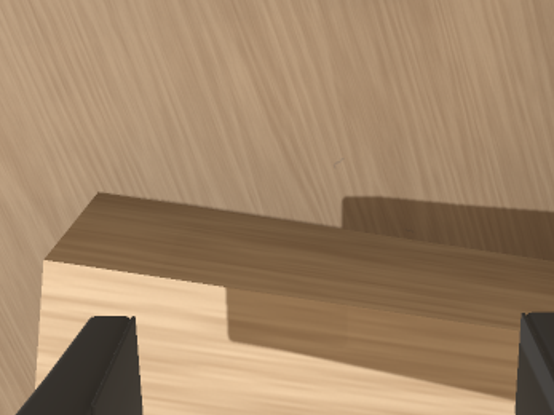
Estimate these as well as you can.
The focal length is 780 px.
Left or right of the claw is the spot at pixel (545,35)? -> Right.
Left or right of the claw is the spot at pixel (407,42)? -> Right.
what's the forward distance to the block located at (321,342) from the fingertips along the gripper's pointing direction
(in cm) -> Roughly 3.1 cm.
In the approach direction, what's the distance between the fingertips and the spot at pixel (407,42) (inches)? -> Roughly 2.8 in.
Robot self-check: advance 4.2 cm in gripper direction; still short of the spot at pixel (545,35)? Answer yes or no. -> Yes.
